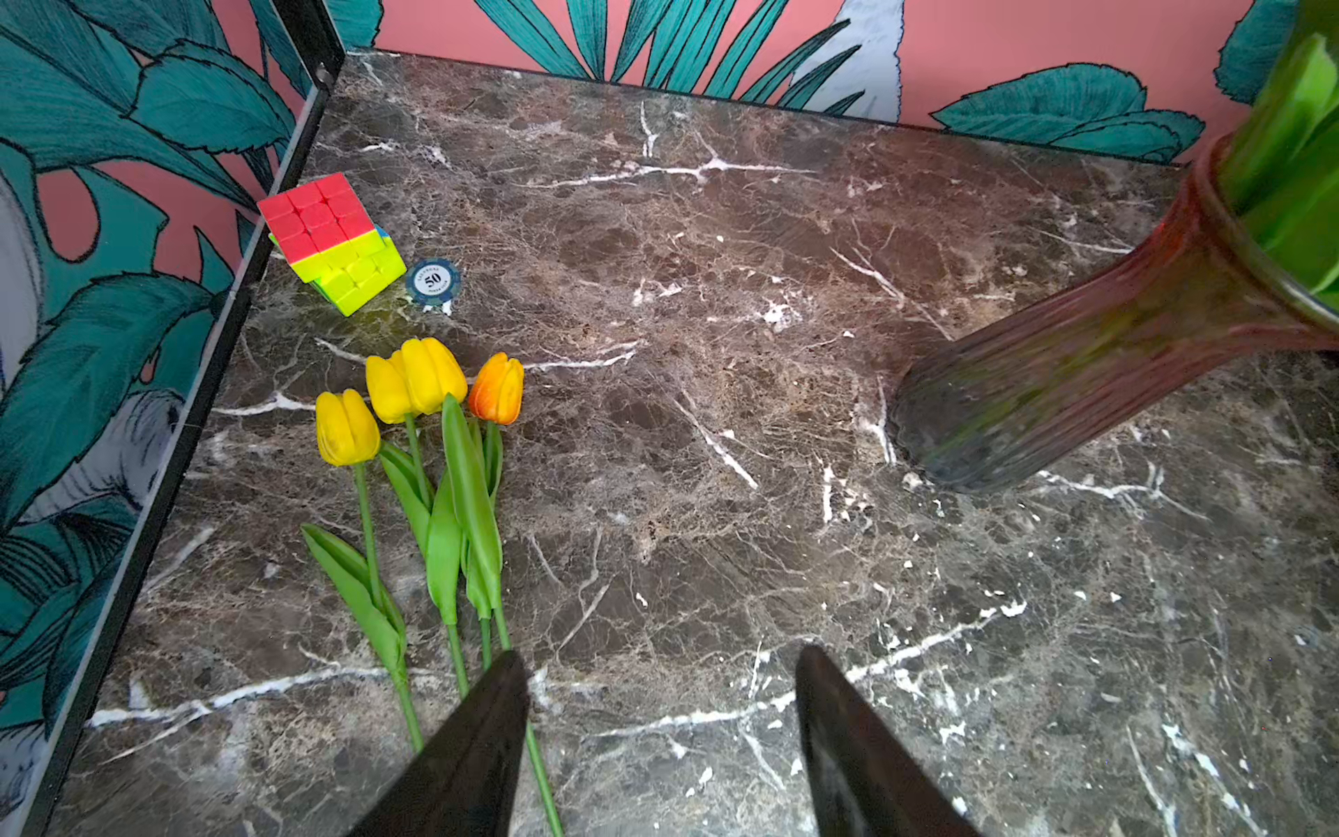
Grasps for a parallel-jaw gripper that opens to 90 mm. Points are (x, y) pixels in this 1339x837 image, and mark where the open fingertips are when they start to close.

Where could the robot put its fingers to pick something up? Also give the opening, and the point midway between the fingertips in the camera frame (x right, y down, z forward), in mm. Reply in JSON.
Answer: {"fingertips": [[283, 276], [396, 226]], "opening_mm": 79, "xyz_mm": [-224, -103, 334]}

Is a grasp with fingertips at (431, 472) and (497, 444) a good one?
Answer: Yes

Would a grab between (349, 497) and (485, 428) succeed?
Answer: Yes

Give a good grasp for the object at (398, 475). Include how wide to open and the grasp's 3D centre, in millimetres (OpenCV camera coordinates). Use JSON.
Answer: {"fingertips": [[381, 527], [508, 437]], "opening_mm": 83, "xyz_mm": [-125, 41, 280]}

